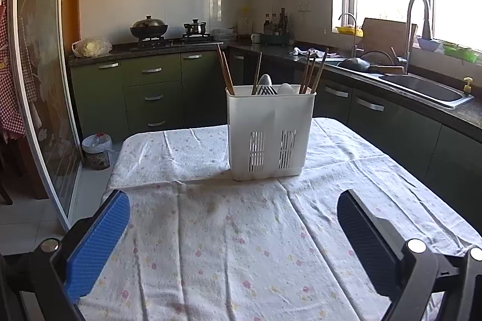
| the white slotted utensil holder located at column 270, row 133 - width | 5.3 inches. |
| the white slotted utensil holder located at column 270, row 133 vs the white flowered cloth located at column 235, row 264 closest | The white flowered cloth. |
